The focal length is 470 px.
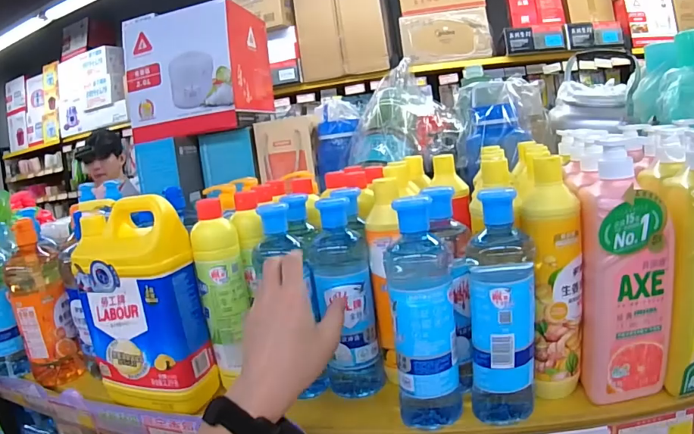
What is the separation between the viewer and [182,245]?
495mm

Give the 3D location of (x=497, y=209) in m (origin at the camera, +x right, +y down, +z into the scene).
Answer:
(0.132, -0.006, 0.395)

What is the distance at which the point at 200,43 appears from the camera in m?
0.87

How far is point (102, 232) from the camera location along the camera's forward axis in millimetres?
481

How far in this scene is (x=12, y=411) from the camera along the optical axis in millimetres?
605

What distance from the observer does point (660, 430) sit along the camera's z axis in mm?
341

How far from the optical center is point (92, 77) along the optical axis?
2562 millimetres

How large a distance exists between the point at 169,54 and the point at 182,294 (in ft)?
2.01

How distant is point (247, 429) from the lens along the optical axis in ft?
1.05

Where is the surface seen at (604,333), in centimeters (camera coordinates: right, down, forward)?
(23.5, 11.1, 37.2)

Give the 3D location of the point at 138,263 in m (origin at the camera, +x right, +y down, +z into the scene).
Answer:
(-0.221, 0.051, 0.457)

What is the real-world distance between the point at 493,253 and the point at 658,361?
0.21 metres

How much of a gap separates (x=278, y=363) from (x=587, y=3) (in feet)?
8.92

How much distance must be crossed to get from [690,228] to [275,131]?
78.8 centimetres

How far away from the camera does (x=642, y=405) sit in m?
0.36

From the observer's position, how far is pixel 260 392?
34.3 centimetres

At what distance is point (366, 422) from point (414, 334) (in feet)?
0.40

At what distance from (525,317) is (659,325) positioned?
13.8cm
